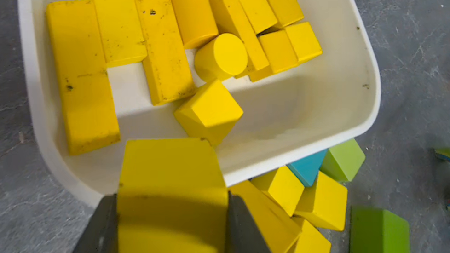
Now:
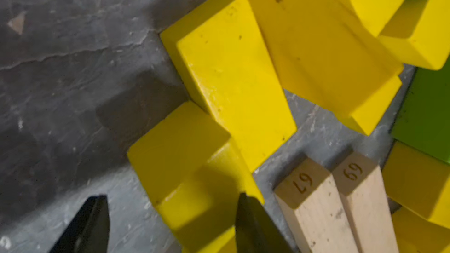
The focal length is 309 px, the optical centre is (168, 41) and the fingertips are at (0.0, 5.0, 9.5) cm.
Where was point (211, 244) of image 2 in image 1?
out of view
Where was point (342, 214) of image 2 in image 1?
out of view
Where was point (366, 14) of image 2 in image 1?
[282, 201]
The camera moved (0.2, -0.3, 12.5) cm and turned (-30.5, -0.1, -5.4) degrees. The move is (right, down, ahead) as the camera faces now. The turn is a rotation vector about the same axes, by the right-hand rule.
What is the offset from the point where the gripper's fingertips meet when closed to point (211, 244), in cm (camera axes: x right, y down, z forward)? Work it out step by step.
Same point in image 1: out of view, so can't triangulate
Depth ≈ 9.5 cm
Right of the camera ≈ 1.3 cm
Down from the camera ≈ 5.9 cm
From the fingertips = (right, down, depth) − fingertips = (1.3, 5.9, 9.5) − (0.0, 5.0, 9.5) = (1.3, 0.9, 0.0) cm
If I closed now, would that point be between the fingertips? yes
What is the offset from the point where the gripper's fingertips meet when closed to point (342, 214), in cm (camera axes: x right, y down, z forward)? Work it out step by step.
Same point in image 1: out of view, so can't triangulate
Depth ≈ 14.8 cm
Right of the camera ≈ 8.3 cm
Down from the camera ≈ 7.8 cm
From the fingertips = (right, down, depth) − fingertips = (8.3, 7.8, 14.8) − (0.0, 5.0, 9.5) = (8.3, 2.8, 5.3) cm
If I closed now, would that point be between the fingertips? no
